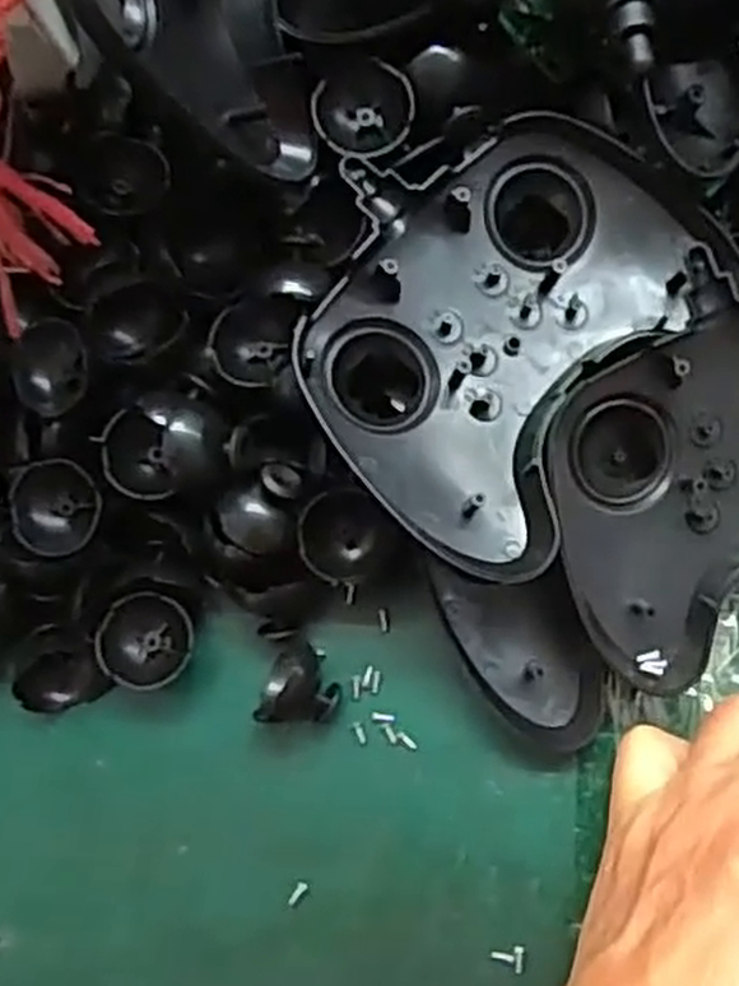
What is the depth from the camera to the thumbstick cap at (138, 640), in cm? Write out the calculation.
Edges: (144, 589), (144, 691)
True span across the view: about 2.9 cm
Span in pixels = 691 - 589 = 102 px
Focal length: about 1020 px
Distance = focal length * true span / span in pixels = 1020 * 2.9 / 102 = 29.0 cm
